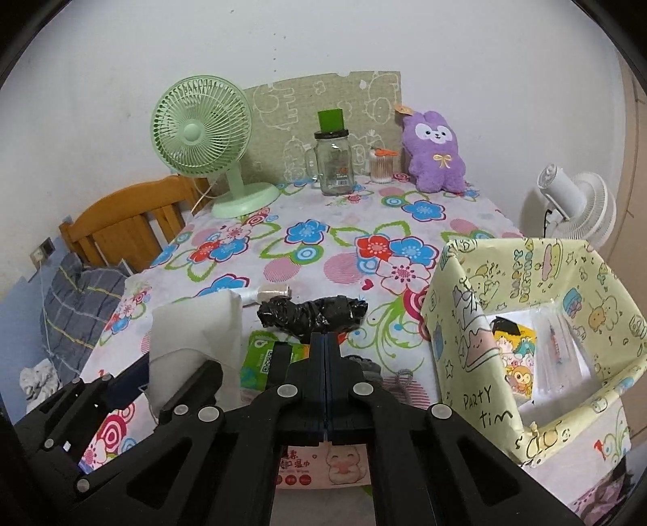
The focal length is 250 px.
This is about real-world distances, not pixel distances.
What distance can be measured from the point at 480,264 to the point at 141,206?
2.992 ft

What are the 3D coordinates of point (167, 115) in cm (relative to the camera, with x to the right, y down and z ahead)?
(-28.9, -30.4, 32.6)

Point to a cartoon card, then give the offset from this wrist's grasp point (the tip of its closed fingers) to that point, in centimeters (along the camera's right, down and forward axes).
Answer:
[514, 352], offset (15.7, 2.5, 2.3)

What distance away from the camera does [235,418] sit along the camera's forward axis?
6.5cm

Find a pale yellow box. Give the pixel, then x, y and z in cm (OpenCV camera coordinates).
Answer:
(457, 324), at (8.7, 3.0, 14.2)

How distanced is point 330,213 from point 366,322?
264 millimetres

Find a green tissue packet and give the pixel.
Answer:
(263,356)

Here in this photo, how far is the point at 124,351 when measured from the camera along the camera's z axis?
0.829ft

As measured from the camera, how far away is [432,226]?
1.225 feet

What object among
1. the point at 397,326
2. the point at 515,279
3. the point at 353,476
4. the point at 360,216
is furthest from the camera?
the point at 360,216

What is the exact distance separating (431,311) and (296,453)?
0.161 metres

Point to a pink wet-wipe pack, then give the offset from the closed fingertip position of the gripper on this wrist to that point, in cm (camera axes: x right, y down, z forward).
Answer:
[324, 465], offset (0.1, 9.7, 1.1)

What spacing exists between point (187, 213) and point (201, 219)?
0.733ft

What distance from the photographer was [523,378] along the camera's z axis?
133mm

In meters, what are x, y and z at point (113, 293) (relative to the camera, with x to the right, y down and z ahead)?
(-0.751, 0.060, 0.666)

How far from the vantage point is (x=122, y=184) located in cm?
62.5

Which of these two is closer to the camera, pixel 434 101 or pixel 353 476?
pixel 353 476

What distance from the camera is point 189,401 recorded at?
9.1cm

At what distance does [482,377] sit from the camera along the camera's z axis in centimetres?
10.1

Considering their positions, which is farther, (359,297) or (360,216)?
(360,216)

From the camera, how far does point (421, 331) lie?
0.230m
